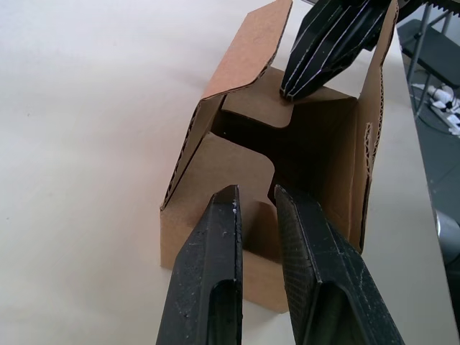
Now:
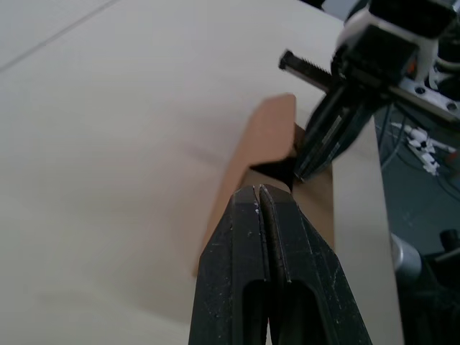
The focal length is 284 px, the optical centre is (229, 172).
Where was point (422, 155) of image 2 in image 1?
[448, 117]
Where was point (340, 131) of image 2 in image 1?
moved
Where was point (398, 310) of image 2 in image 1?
[452, 303]
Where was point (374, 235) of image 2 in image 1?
[414, 208]
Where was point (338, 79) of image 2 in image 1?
out of view
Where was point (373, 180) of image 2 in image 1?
[408, 140]
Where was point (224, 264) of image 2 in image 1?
on the gripper
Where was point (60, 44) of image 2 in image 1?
out of view
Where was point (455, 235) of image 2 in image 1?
out of view
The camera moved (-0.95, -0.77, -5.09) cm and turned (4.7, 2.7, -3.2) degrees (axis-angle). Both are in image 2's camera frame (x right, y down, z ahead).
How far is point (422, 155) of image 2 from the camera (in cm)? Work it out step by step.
Same point in image 1: (448, 117)
Lens distortion: small
Without the rotation = (448, 117) rotated by (-4.7, -2.7, 3.2) degrees = (427, 154)
Parallax in x = 427 - 422 = 5 px, too small to triangulate
Estimated depth: about 146.2 cm
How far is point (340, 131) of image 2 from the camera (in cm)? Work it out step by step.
Same point in image 1: it moved, so can't triangulate
Estimated depth: about 17.0 cm
